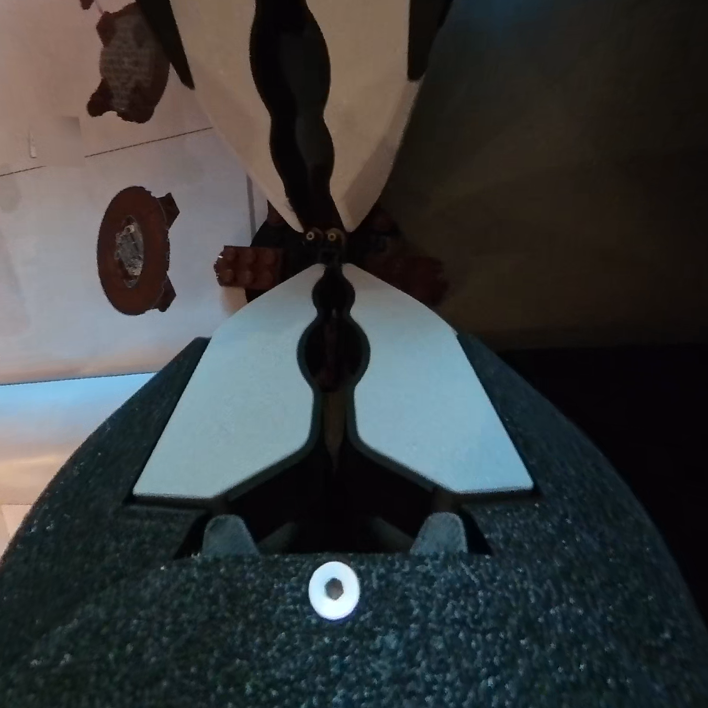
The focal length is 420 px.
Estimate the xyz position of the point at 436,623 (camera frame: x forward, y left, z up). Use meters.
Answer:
(0.052, -0.009, -0.029)

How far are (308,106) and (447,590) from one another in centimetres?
16.7

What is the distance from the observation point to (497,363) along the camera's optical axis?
9.1cm

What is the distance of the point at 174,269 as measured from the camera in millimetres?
173

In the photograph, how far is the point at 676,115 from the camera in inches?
5.34

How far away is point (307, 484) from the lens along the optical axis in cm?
7.6

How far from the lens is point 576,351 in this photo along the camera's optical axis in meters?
0.145

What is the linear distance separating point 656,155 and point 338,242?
110 millimetres

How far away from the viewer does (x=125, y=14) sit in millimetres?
171

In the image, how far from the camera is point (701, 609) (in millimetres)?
131

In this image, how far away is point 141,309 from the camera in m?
0.176

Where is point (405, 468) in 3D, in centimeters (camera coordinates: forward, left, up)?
(7.1, -0.8, -1.7)

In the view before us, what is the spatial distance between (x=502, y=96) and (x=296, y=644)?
16.9 cm

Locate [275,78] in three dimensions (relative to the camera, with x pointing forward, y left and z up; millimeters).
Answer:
(115, 24, 83)

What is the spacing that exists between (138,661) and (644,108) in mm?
189

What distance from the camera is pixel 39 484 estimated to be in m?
0.181
